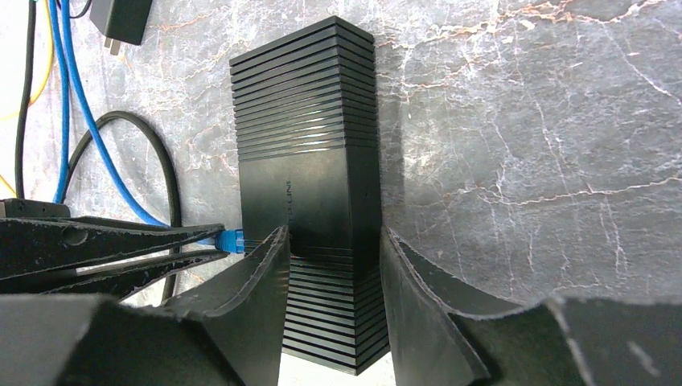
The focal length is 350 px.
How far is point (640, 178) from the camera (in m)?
0.10
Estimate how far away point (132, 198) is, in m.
0.27
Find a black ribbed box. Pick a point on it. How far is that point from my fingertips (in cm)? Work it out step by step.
Where the fingertips would meet: pixel (336, 234), depth ≈ 14.9 cm
Black ribbed box: pixel (304, 82), depth ≈ 14.3 cm
Ahead = object depth - fingertip depth = 14.3 - 14.9 = -0.6 cm
Right of the fingertips ≈ -1.3 cm
Down from the fingertips ≈ -6.3 cm
Total distance = √(ahead² + right² + down²) = √((-0.6)² + (-1.3)² + (-6.3)²) = 6.5 cm
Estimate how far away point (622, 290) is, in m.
0.11
